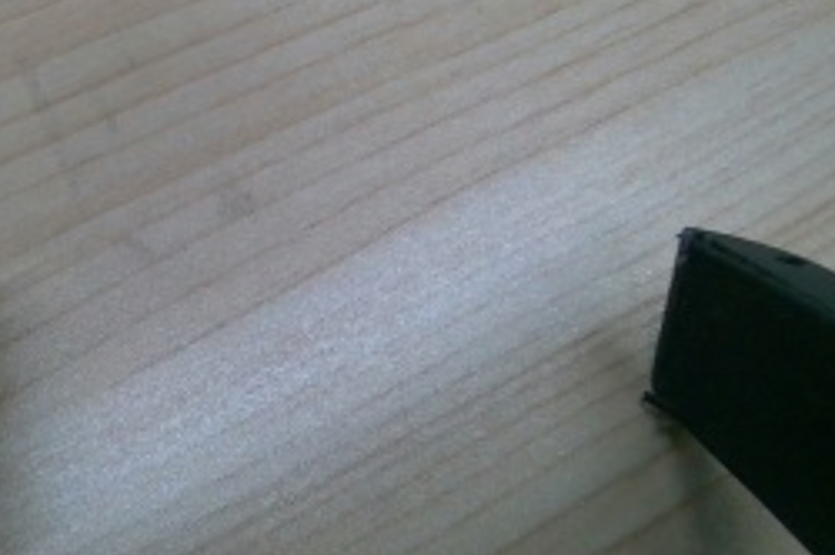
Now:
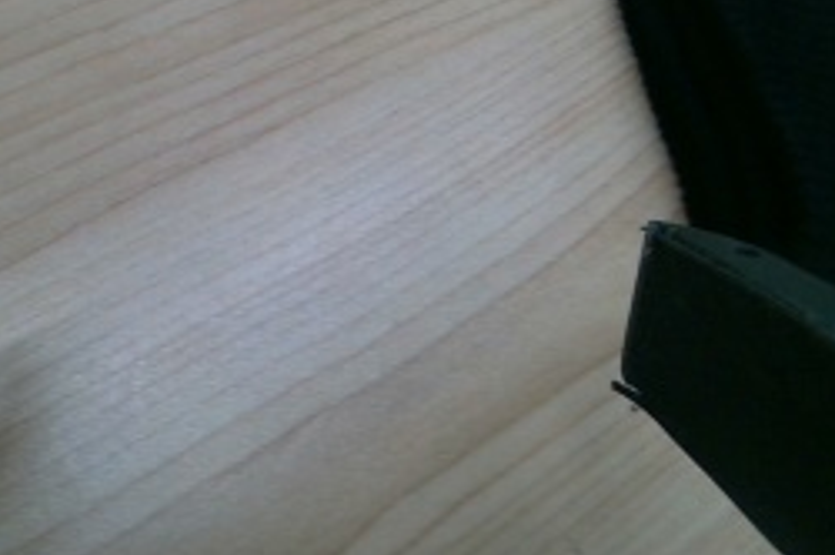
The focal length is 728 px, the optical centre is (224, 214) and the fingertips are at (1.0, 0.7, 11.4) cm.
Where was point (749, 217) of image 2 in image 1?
out of view
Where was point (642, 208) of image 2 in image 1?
out of view
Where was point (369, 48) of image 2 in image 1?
[714, 19]
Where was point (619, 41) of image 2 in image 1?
out of view
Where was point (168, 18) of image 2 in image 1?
out of view
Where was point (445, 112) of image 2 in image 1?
[834, 91]
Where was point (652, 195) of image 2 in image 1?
out of view
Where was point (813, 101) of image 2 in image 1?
out of view
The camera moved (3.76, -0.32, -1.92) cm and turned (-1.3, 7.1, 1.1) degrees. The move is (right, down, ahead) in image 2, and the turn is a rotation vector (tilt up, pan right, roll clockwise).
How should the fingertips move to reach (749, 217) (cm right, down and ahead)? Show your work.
Same point in image 1: out of view, so can't triangulate
Depth ≈ 13.8 cm
Right of the camera ≈ 10.1 cm
Down from the camera ≈ 0.1 cm
Offset = (right, down, depth) − fingertips = (10.1, 0.1, 13.8) − (1.0, 0.7, 11.4) = (9.1, -0.6, 2.4) cm
If I closed now, would that point be between the fingertips? no
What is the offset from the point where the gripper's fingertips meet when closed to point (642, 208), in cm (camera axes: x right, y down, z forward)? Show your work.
Same point in image 1: out of view, so can't triangulate
Depth ≈ 14.1 cm
Right of the camera = (x − centre x) × depth / focal length = (642 − 224) × 14.1 / 728 = 8.1 cm
Down from the camera = (y − centre y) × depth / focal length = (208 − 214) × 14.1 / 728 = -0.1 cm
Offset = (right, down, depth) − fingertips = (8.1, -0.1, 14.1) − (1.0, 0.7, 11.4) = (7.1, -0.8, 2.7) cm
If I closed now, would that point be between the fingertips? no
